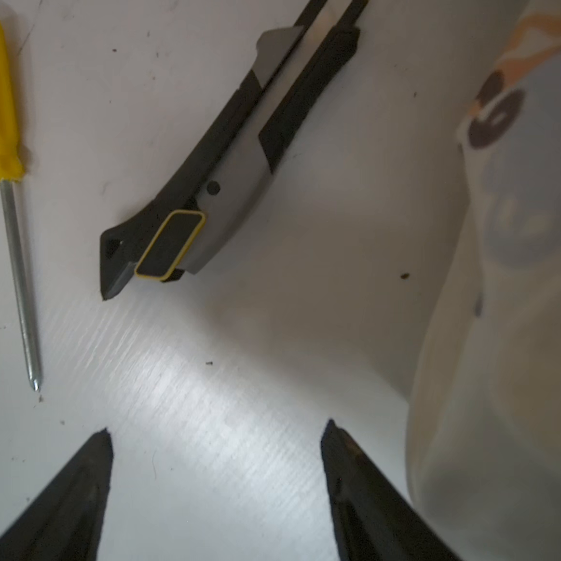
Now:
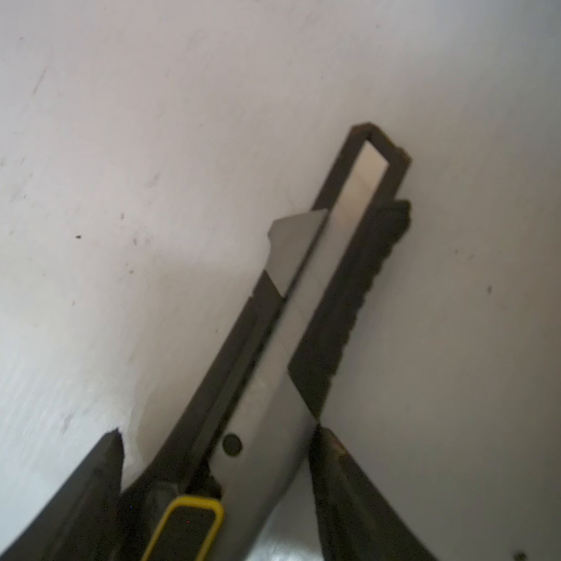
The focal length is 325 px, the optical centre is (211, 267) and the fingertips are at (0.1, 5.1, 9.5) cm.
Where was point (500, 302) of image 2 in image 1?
[421, 103]
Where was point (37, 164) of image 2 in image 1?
out of view
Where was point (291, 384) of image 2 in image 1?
[258, 145]
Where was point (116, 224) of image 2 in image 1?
[143, 40]
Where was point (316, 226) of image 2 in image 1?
[293, 41]
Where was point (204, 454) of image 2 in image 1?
[193, 192]
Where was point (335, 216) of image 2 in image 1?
[308, 35]
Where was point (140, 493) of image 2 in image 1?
[146, 215]
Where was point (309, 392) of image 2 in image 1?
[269, 152]
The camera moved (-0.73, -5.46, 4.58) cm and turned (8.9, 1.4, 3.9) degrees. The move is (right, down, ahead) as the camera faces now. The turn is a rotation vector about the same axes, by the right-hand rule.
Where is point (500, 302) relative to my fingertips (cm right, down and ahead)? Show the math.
Same point in image 1: (421, 103)
Lens distortion: small, but non-square pixels can throw off triangulation
Estimated depth ≈ 9.4 cm
Right of the camera = (x − centre x) × depth / focal length = (500 − 211) × 9.4 / 325 = 8.4 cm
Down from the camera = (y − centre y) × depth / focal length = (302 − 267) × 9.4 / 325 = 1.0 cm
Offset = (right, down, depth) − fingertips = (8.4, 1.0, 9.4) − (0.1, 5.1, 9.5) = (8.3, -4.1, -0.1) cm
Is that point where the fingertips would close? no
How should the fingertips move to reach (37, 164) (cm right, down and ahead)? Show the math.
Same point in image 1: out of view, so can't triangulate
Estimated depth ≈ 11.6 cm
Right of the camera ≈ -6.2 cm
Down from the camera ≈ -3.4 cm
Offset = (right, down, depth) − fingertips = (-6.2, -3.4, 11.6) − (0.1, 5.1, 9.5) = (-6.3, -8.5, 2.1) cm
Is that point where the fingertips would close? no
